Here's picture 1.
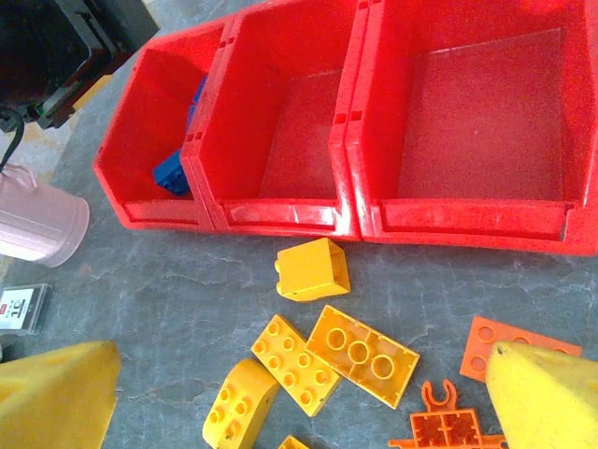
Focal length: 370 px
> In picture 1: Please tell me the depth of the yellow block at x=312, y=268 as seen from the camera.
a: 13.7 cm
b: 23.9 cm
b
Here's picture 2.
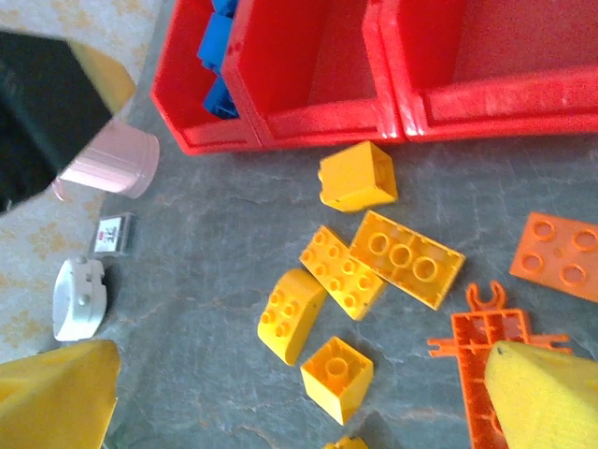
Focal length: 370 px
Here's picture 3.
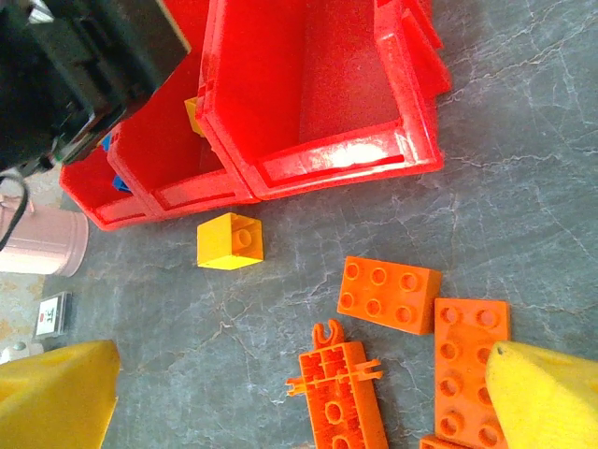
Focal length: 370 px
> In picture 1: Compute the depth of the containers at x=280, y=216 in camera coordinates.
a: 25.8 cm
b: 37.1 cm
a
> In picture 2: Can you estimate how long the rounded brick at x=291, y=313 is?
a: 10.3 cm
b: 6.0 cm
b
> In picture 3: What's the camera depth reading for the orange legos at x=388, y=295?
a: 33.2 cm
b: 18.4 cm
b
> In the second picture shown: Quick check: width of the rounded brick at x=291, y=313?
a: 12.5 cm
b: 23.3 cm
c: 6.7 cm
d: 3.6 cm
d
